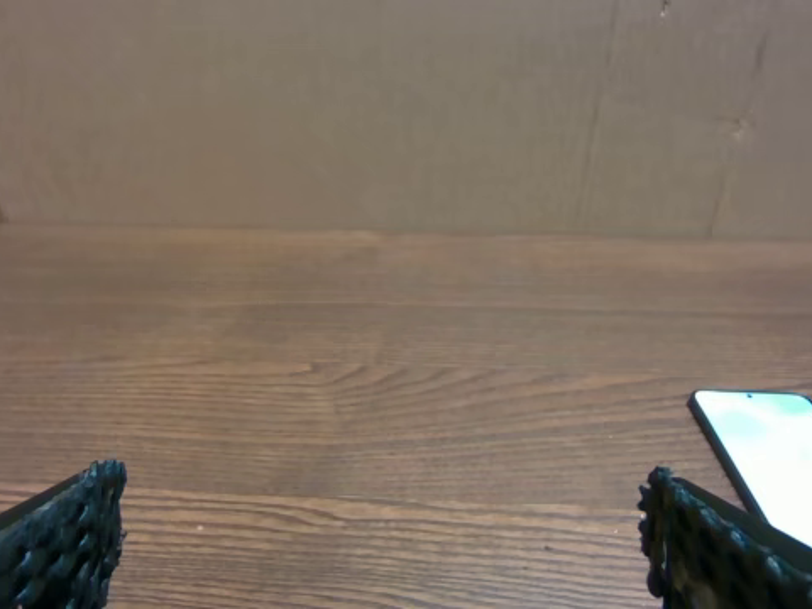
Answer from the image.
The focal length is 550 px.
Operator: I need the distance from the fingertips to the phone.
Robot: 31.2 centimeters
